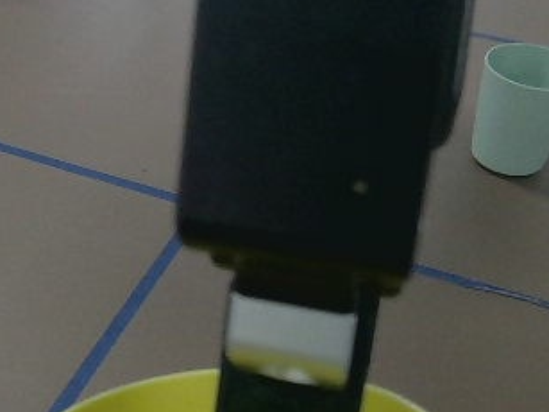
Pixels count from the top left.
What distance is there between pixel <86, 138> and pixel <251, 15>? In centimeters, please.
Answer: Approx. 57.8 centimeters
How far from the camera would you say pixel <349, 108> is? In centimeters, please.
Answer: Approx. 10.7 centimeters
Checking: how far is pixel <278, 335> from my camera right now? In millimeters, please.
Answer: Approx. 123 millimeters
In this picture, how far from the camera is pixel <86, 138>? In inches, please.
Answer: Approx. 26.1 inches
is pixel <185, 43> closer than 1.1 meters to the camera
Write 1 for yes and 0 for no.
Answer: 1
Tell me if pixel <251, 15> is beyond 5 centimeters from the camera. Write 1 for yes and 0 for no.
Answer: 1
